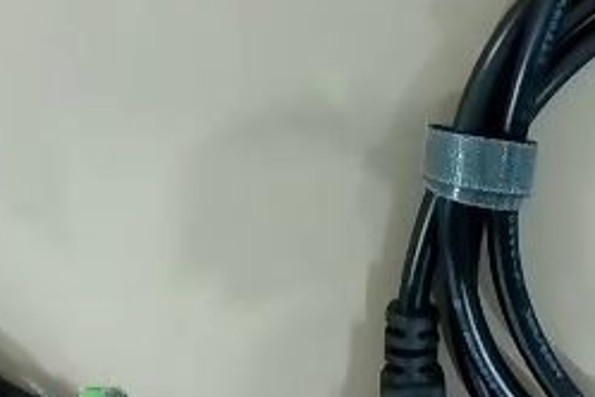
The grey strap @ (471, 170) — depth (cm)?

16.6 cm

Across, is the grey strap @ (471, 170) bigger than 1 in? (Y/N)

N

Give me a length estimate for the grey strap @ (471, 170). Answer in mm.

21 mm

